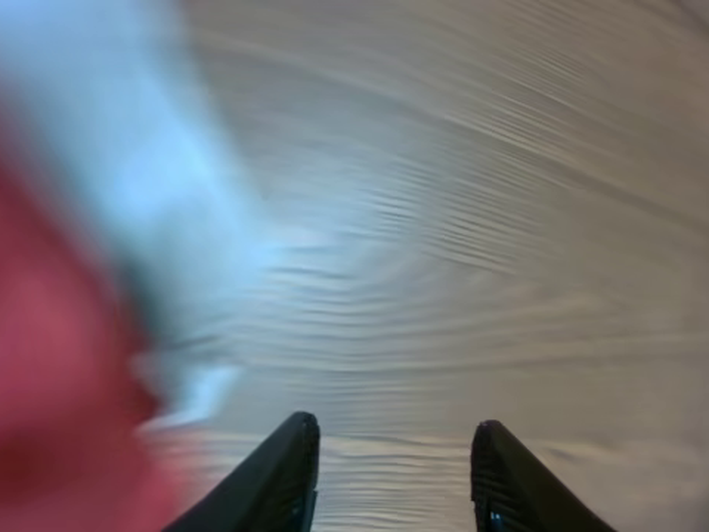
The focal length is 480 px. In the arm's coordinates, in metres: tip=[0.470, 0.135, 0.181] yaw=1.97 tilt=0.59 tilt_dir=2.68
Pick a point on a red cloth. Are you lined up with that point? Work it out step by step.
Red cloth: at (40, 464)
Where the gripper would land: (242, 300)
Error right in the image ≈ -0.094 m
Error up in the image ≈ -0.074 m
Image right, in the arm's axes = (cos(yaw), sin(yaw)) = (cos(1.97), sin(1.97)) = (-0.389, 0.921)
Image up, in the arm's axes = (-sin(yaw), cos(yaw)) = (-0.921, -0.389)
Move = error right × image right + error up × image up = -0.094 × (-0.389, 0.921) + (-0.074) × (-0.921, -0.389) = (0.105, -0.058) m
Target = tip + move = (0.470, 0.135) + (0.105, -0.058) = (0.575, 0.077) m
Length of the move = √(0.105² + (-0.058)²) = 0.120 m
Lined up (within 0.02 m)? 0.120 ≥ 0.02, so no
